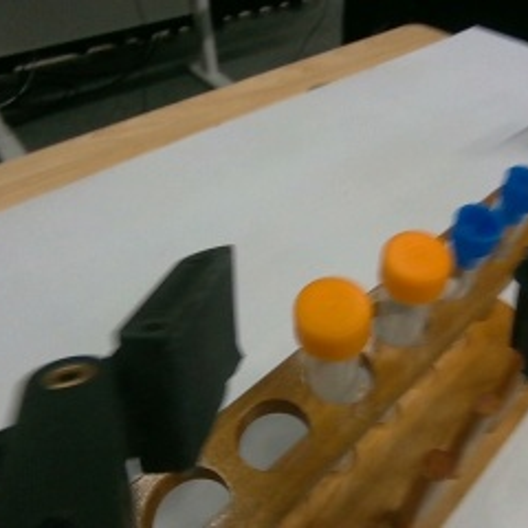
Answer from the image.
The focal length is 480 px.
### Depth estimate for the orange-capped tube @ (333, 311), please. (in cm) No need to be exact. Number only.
12

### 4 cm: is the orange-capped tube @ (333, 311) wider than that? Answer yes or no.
no

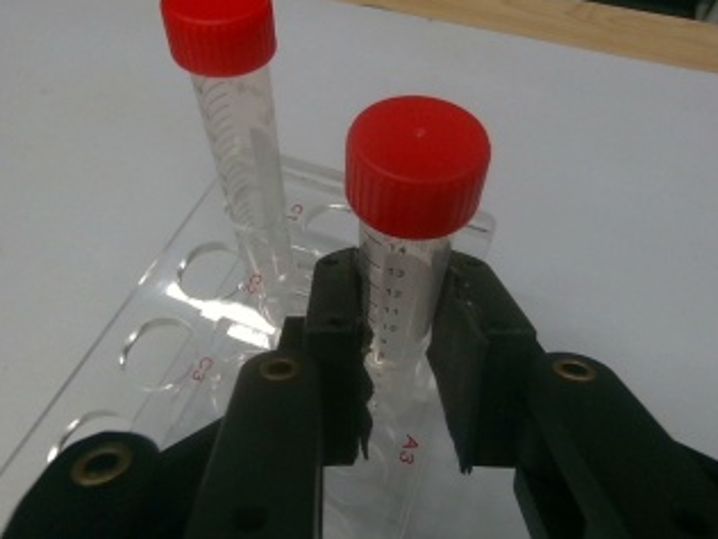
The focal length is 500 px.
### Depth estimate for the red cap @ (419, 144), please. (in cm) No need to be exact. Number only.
6

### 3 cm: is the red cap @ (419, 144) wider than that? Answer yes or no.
no

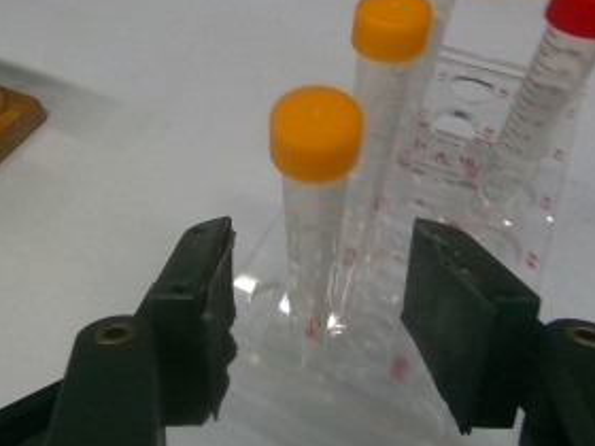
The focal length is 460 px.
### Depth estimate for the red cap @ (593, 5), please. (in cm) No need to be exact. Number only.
12

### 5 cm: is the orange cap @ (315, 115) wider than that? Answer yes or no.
no

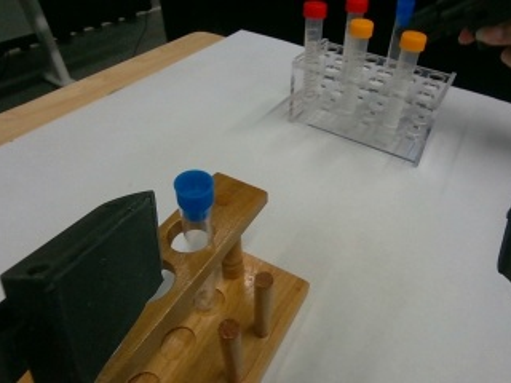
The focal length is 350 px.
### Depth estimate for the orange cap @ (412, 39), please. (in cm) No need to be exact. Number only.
29

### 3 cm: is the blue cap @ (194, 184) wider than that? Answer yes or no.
no

